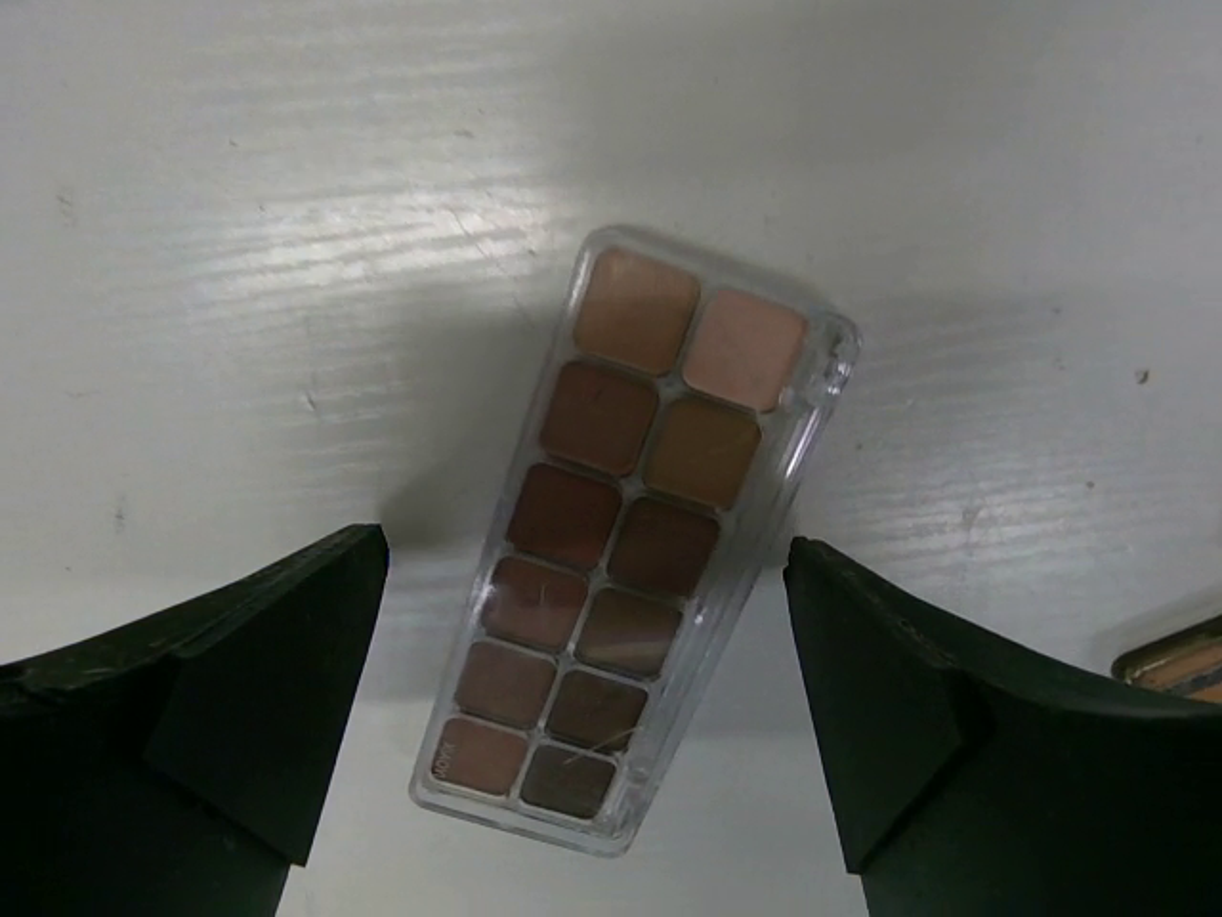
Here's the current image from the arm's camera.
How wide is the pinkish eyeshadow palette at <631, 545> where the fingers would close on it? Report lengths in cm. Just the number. 5.5
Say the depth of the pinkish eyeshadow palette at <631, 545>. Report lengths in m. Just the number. 0.151
